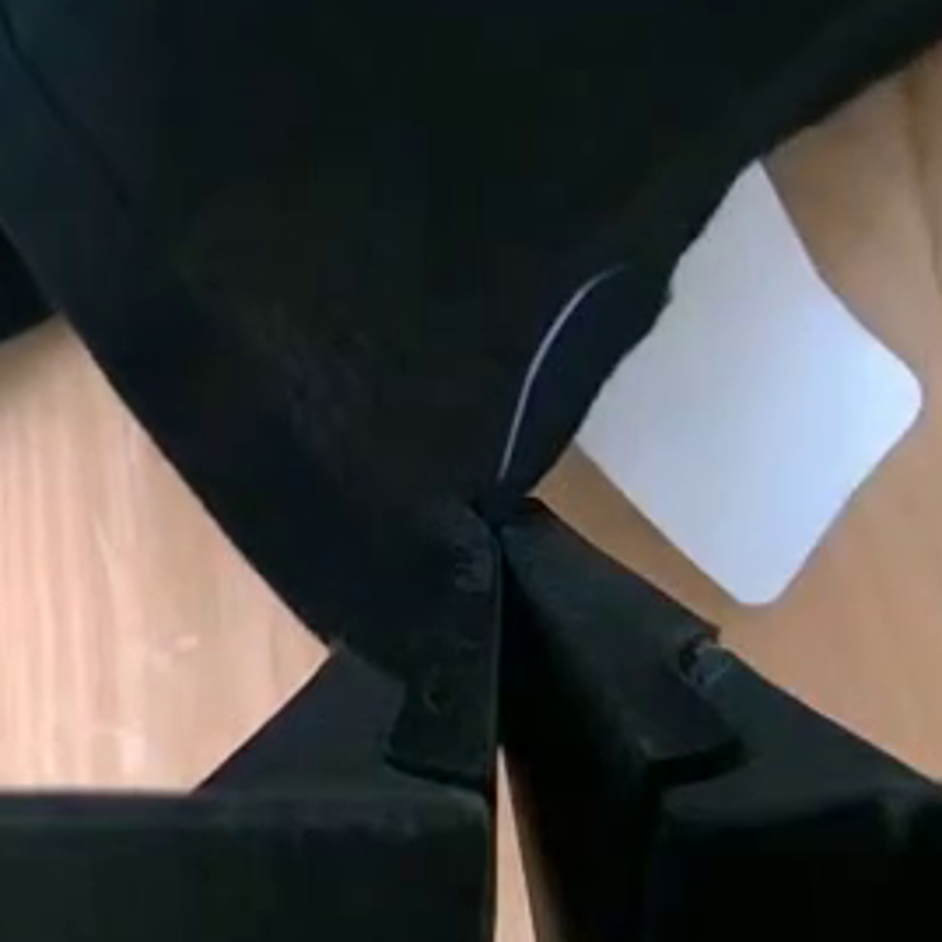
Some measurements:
Input: Would tapping the cloth at [274, 47] from the right move it closer to the middle of the image?
Output: no
Input: Suppose the planner mirrors the frame horizontally. Which side, left or right, holds the small white tag at [758, 404]?
Output: left
